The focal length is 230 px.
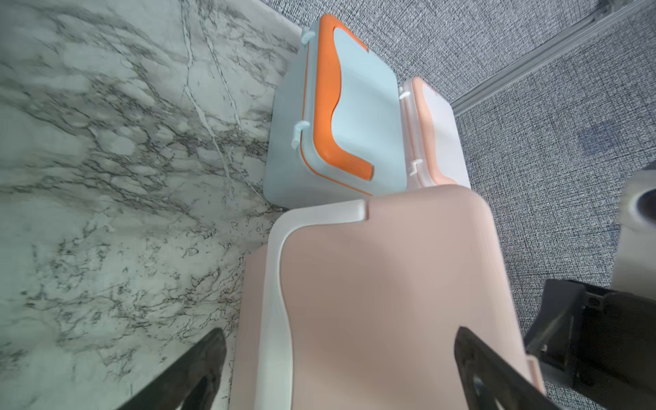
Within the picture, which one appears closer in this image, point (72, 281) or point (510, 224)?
point (72, 281)

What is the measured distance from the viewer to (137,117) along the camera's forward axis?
0.855 ft

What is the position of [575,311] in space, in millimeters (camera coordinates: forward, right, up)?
(149, 158, -63)

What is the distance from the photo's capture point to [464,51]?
0.65 metres

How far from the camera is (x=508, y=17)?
569 mm

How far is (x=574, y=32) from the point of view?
603mm

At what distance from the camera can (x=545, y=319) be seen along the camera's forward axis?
14.7 cm

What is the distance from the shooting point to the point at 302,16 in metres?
0.50

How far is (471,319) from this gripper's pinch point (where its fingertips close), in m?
0.07

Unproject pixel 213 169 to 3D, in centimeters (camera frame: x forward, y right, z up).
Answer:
(30.0, -15.9, 4.8)

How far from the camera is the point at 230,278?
0.918ft

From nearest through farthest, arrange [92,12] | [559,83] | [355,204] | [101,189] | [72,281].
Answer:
[355,204] → [72,281] → [101,189] → [92,12] → [559,83]

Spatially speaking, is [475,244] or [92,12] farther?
[92,12]

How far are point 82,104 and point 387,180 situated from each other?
33.3 cm

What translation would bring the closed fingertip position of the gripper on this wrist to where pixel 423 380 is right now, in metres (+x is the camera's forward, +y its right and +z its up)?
(0.024, 0.046, -0.033)

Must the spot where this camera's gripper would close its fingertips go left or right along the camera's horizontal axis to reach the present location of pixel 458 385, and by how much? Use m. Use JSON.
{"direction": "right", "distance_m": 0.060}

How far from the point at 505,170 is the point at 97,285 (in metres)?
0.93

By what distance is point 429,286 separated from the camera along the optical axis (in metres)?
0.12

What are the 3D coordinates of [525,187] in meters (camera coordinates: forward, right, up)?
(0.681, 0.567, 0.061)

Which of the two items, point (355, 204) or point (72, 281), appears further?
point (72, 281)

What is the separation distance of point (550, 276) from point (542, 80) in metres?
0.53

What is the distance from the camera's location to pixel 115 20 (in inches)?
10.69

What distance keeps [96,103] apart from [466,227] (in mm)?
361

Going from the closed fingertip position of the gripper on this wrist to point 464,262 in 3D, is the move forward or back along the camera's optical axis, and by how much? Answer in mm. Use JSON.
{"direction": "forward", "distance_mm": 21}

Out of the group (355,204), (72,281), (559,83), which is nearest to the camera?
(355,204)

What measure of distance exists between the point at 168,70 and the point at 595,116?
0.92 m

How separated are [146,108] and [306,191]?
208mm
